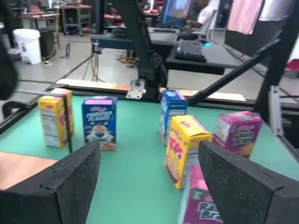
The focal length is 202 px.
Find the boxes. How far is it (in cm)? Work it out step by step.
Position in the image: (99, 121)
Endpoints: (82, 123), (115, 124)
Span in pixels = √((115 − 82)² + (124 − 123)²) = 33 px
Actual span ≈ 6.9 cm
Depth = focal length × actual span ÷ span in pixels = 202 × 6.9 ÷ 33 = 42.2 cm
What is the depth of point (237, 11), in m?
5.145
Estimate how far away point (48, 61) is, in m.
4.125
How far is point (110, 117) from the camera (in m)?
0.431
